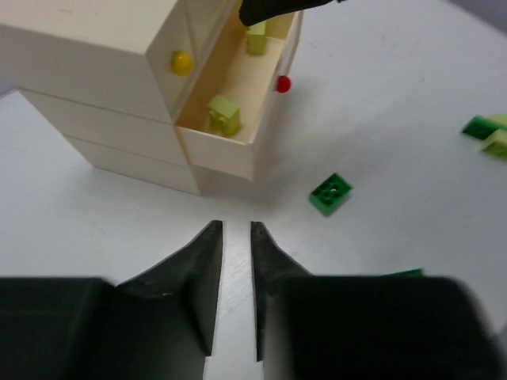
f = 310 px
<question>How long is the green brick at (326, 197) physically?</question>
<answer>0.053 metres</answer>
<question>Let me know whether the green brick at (326, 197) exceeds 0.024 metres in width. Return a boolean.</question>
<answer>True</answer>
<question>What does the yellow knob at (182, 62) measure across?</question>
<answer>0.017 metres</answer>
